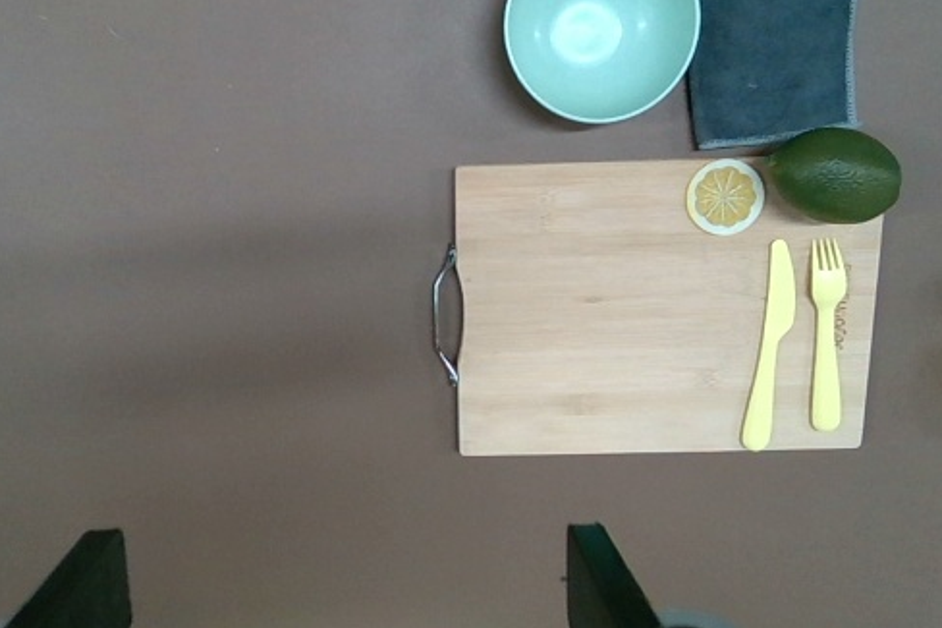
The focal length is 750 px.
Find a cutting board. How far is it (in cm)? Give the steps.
Position in the image: (614, 319)
Opposite edges: (464, 308), (873, 303)
Span in pixels = √((873 − 464)² + (308 − 303)²) = 409 px
Actual span ≈ 32.2 cm
Distance = focal length × actual span / span in pixels = 750 × 32.2 / 409 = 59.0 cm
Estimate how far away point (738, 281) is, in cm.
58.1
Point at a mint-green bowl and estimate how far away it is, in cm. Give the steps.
Position in the image: (601, 6)
Opposite edges: (504, 22), (699, 22)
Span in pixels = 699 − 504 = 195 px
Actual span ≈ 13.3 cm
Distance = focal length × actual span / span in pixels = 750 × 13.3 / 195 = 51.2 cm
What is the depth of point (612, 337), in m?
0.59
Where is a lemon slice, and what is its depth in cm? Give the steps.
Position in the image: (726, 196)
Opposite edges: (688, 197), (763, 197)
Span in pixels = 763 − 688 = 75 px
Actual span ≈ 5.7 cm
Distance = focal length × actual span / span in pixels = 750 × 5.7 / 75 = 57.0 cm
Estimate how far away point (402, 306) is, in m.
0.60
